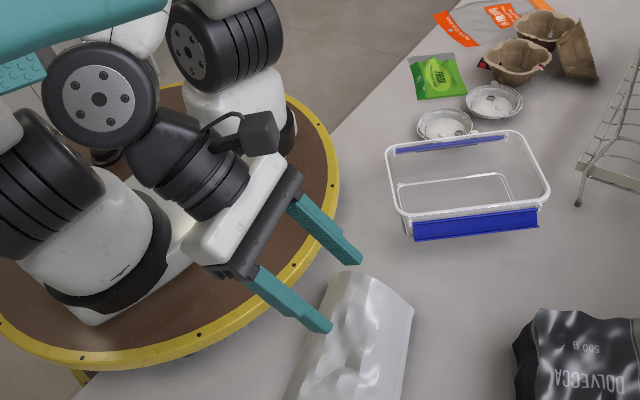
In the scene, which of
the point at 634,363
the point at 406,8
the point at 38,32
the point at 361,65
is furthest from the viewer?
the point at 406,8

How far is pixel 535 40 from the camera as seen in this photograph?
3.010 ft

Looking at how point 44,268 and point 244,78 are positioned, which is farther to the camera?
point 244,78

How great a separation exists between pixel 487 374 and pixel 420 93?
21.53 inches

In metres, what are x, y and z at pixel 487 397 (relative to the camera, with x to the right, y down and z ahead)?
(0.195, 0.230, 0.542)

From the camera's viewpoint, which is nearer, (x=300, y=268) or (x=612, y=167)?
(x=300, y=268)

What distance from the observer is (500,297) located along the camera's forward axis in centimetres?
62.0

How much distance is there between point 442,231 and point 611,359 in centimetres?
23.9

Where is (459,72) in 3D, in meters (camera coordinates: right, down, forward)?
(0.284, -0.259, 0.947)

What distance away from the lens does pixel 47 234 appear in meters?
0.482

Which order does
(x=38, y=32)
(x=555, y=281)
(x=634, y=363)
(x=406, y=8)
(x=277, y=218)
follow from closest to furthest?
(x=38, y=32) → (x=277, y=218) → (x=634, y=363) → (x=555, y=281) → (x=406, y=8)

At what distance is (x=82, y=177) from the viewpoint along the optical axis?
0.467 meters

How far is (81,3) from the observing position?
0.081 m

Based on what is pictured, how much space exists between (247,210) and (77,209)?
8.92 inches

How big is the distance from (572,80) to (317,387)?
74.2 cm

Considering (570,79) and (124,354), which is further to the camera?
(570,79)

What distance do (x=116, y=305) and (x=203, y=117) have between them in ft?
0.884

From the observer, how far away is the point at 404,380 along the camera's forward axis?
1.861 feet

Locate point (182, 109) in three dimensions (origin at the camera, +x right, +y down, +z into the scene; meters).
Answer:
(-0.258, -0.170, 0.875)

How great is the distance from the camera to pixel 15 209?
44.2cm

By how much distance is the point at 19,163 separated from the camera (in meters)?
0.439

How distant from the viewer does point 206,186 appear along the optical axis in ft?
1.173

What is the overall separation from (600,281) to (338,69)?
2.020m
